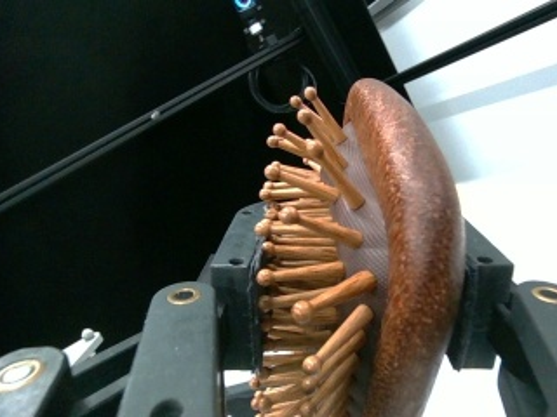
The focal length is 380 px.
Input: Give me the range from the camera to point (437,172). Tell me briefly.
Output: Depth: 7.2 centimeters.
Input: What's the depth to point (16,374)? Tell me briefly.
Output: Maybe 6.2 centimeters.
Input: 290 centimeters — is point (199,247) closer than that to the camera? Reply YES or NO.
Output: YES
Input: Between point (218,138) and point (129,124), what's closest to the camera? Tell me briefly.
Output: point (129,124)
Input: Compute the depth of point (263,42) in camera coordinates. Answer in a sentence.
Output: It's 141.6 centimeters away.
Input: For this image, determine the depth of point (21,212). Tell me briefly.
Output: 112.4 centimeters.
